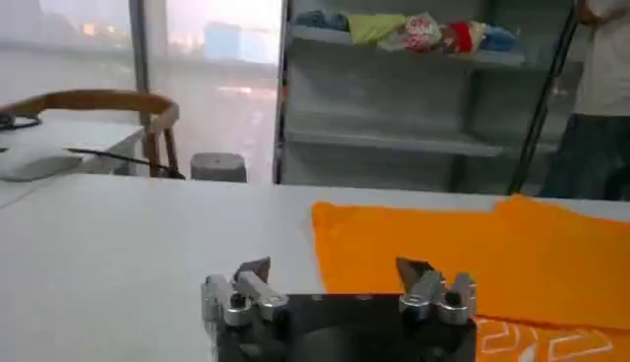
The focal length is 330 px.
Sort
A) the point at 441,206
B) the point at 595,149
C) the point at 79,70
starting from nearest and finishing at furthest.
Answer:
the point at 441,206 → the point at 595,149 → the point at 79,70

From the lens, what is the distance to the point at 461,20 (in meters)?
1.500

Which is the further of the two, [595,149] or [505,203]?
[595,149]

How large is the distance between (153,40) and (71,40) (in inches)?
15.08

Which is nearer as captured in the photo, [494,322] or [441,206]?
[494,322]

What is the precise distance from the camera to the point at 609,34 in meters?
1.049

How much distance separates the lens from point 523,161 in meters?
1.249

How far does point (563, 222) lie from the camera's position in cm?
51.8

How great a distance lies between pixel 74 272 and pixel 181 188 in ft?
0.708

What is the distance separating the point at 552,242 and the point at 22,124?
1.048 metres

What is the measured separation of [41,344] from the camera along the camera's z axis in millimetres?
229

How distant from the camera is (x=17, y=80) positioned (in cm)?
159.6

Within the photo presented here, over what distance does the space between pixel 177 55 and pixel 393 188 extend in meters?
1.292

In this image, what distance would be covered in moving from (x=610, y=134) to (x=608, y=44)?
294 millimetres

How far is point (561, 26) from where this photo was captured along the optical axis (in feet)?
4.076

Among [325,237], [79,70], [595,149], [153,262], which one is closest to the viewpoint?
[153,262]

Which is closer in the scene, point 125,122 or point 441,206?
point 441,206

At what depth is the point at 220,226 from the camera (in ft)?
1.331

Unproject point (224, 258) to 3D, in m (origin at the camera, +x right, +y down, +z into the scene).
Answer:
(-0.097, 0.078, 0.346)

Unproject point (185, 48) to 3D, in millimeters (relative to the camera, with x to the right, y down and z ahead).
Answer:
(-651, -680, 1609)

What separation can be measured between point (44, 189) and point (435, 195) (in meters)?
0.609

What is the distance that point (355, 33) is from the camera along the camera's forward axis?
1113 mm

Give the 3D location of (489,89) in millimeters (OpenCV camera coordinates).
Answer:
(809, -448, 1504)
